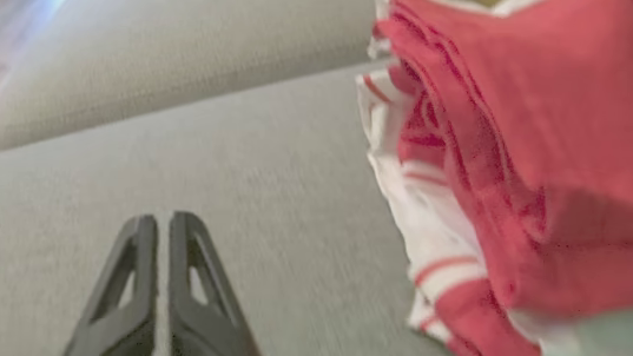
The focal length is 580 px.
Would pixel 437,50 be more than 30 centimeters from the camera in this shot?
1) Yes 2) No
2
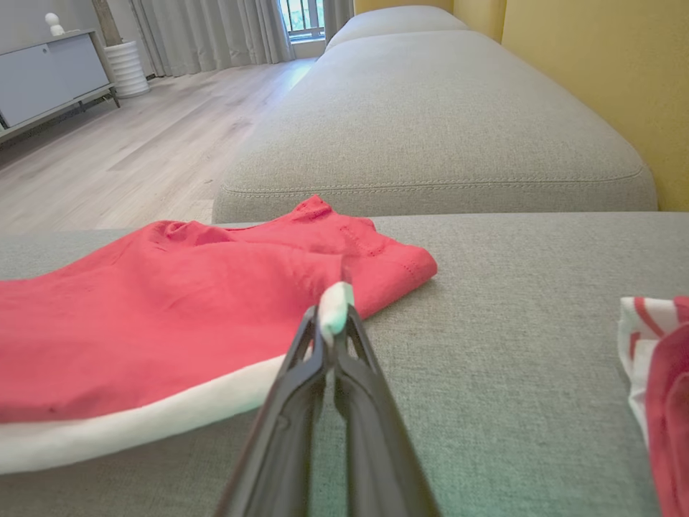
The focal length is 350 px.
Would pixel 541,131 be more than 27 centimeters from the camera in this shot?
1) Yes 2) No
1
